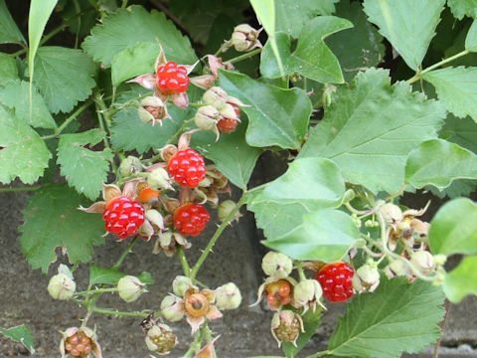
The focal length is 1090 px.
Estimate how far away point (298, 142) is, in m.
0.385
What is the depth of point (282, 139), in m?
0.384
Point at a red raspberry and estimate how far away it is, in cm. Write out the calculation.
Position in the image: (123, 217)
Endpoints: (119, 238), (127, 197)
Span in the image = sqrt((127 - 119)^2 + (238 - 197)^2) = 42 px
Actual span ≈ 1.4 cm
Depth = focal length * actual span / span in the image = 1090 * 1.4 / 42 = 36.3 cm
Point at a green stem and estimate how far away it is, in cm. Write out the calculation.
Position in the image: (215, 239)
Endpoints: (191, 278), (243, 195)
Span in the image = sqrt((243 - 191)^2 + (278 - 195)^2) = 98 px
Actual span ≈ 3.4 cm
Depth = focal length * actual span / span in the image = 1090 * 3.4 / 98 = 37.8 cm
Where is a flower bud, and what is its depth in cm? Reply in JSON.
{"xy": [130, 288], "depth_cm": 36.4}
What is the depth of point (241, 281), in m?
0.493
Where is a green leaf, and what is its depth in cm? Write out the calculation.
Position in the image: (374, 129)
Endpoints: (300, 157), (435, 100)
Span in the image = sqrt((435 - 300)^2 + (157 - 100)^2) = 147 px
Actual span ≈ 5.1 cm
Depth = focal length * actual span / span in the image = 1090 * 5.1 / 147 = 37.8 cm
